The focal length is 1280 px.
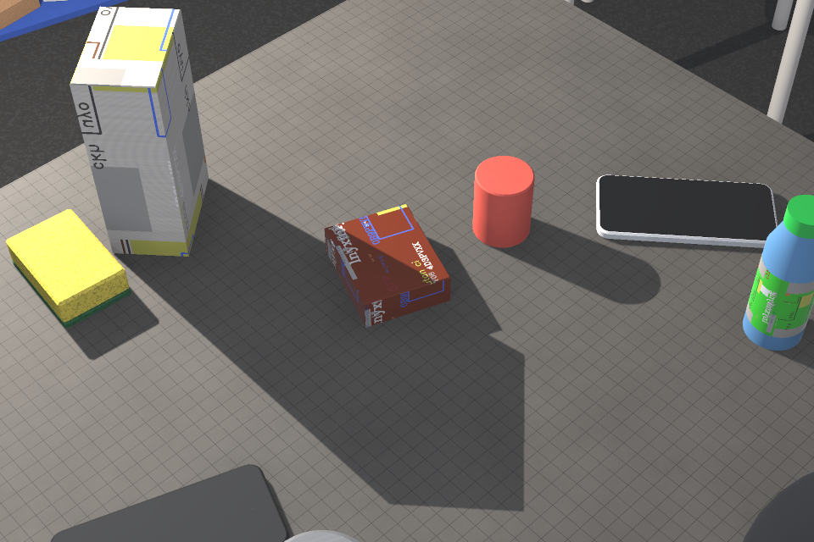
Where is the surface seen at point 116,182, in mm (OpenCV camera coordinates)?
(-219, -67, 961)

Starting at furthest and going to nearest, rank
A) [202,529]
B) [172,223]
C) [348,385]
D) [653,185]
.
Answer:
[653,185], [172,223], [348,385], [202,529]

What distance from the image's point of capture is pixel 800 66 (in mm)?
2423

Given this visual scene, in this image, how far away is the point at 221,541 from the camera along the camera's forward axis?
0.832 metres

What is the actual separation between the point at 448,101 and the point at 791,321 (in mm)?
379

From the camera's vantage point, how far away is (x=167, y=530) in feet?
2.750

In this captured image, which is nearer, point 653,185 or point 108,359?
point 108,359

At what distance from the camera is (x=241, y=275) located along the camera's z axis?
3.293 feet

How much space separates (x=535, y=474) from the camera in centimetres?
87.6

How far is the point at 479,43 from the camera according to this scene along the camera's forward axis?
3.948 ft

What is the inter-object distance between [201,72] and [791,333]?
1.687 m

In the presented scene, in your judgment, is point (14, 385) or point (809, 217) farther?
point (14, 385)

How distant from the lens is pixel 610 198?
104.8 centimetres

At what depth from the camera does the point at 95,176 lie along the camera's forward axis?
958mm

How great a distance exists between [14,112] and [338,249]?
1543mm

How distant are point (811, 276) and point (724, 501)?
16.9 centimetres

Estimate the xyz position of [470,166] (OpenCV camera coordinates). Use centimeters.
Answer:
(5.4, -8.9, 108.8)
